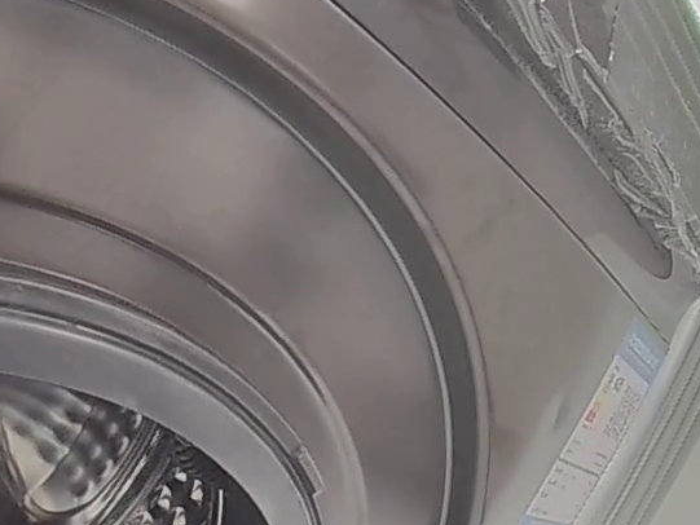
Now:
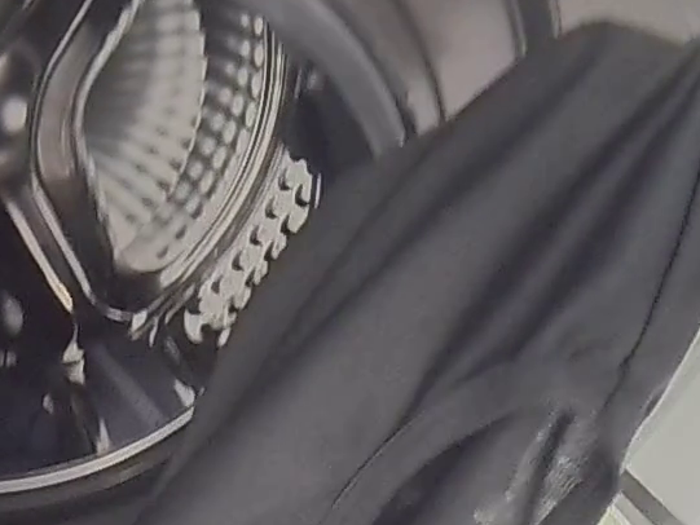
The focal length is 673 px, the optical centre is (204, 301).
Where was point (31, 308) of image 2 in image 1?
out of view
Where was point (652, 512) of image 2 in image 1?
out of view
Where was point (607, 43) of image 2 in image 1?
moved
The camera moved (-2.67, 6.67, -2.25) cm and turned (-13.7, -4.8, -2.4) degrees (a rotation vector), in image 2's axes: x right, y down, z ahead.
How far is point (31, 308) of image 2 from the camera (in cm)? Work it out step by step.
Same point in image 1: out of view, so can't triangulate
Depth by eye ≈ 56.4 cm
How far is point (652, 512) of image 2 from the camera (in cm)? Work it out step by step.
Same point in image 1: out of view, so can't triangulate
Depth by eye ≈ 198.4 cm
